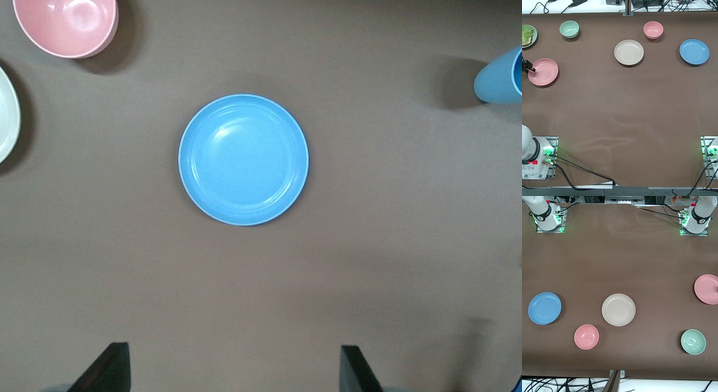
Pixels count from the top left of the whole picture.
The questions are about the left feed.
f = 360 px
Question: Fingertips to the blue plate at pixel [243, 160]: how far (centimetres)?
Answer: 43.1

